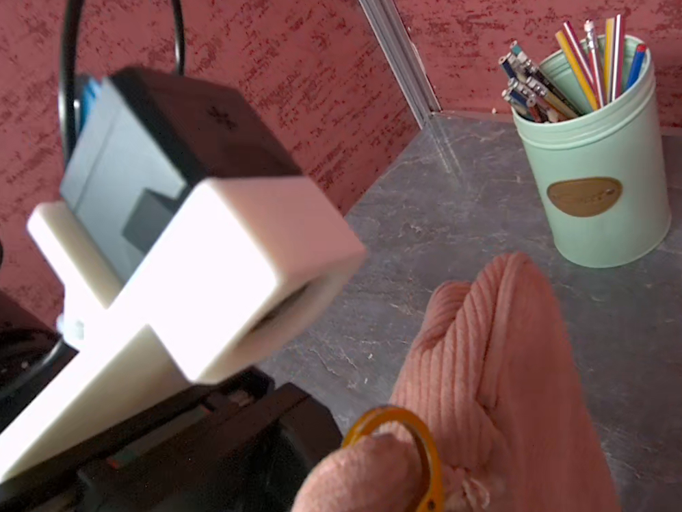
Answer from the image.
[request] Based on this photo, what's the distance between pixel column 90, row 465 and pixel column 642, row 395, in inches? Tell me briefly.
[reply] The distance separating pixel column 90, row 465 and pixel column 642, row 395 is roughly 14.2 in.
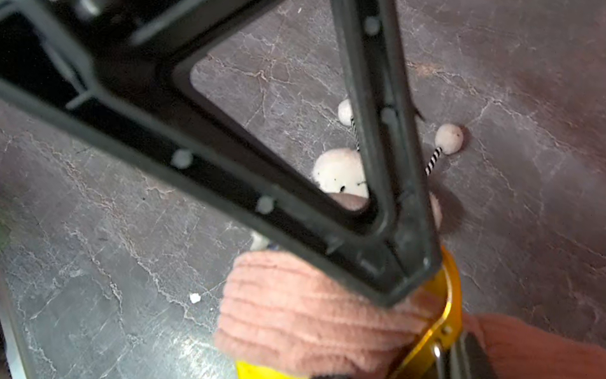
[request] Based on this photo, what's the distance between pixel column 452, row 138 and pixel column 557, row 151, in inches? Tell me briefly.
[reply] The distance separating pixel column 452, row 138 and pixel column 557, row 151 is roughly 3.2 in.
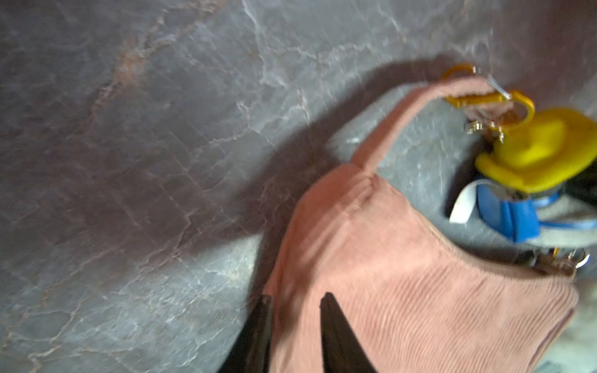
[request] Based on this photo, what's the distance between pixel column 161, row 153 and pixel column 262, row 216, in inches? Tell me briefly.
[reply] The distance separating pixel column 161, row 153 and pixel column 262, row 216 is roughly 2.4 in.
